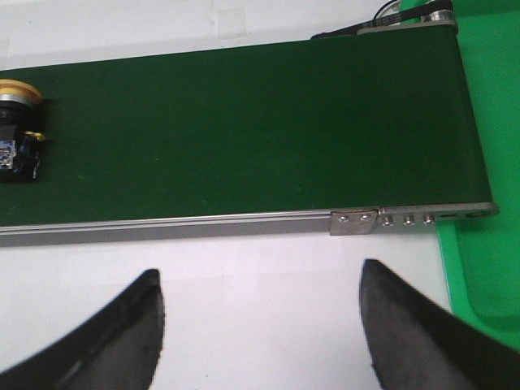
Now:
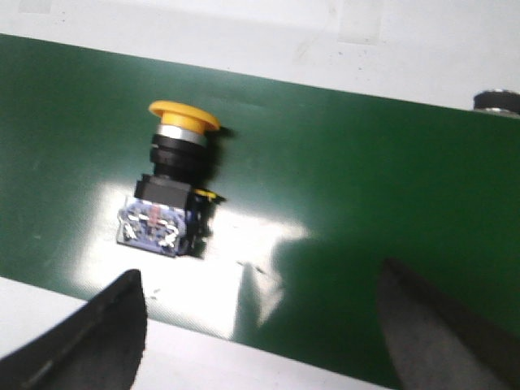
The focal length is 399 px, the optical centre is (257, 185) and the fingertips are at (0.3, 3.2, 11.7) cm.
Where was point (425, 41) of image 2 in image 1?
[277, 26]
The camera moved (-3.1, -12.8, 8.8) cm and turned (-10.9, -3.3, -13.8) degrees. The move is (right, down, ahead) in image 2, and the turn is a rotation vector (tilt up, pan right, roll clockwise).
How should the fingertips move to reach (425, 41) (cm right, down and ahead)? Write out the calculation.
In image 1: (277, 26)
Lens distortion: small
Without the rotation = (277, 26) rotated by (10.9, 3.3, 13.8) degrees = (354, -58)
Parallax in y = -58 − 41 = -99 px
Pixels from centre = -58 − 185 = -243 px
Depth = (focal length × move down − pixels from centre × move ahead) ÷ parallax = (399 × (-12.8) − (-243) × 8.8) ÷ (-99) = (-5107.2 − (-2138.4)) ÷ (-99) = -2968.8 ÷ (-99) = 30.0 cm
Right of the camera ≈ 12.5 cm
Down from the camera ≈ -10.7 cm
Offset = (right, down, depth) − fingertips = (12.5, -10.7, 30.0) − (0.3, 3.2, 11.7) = (12.2, -13.9, 18.3) cm
Is that point where the fingertips would close? no
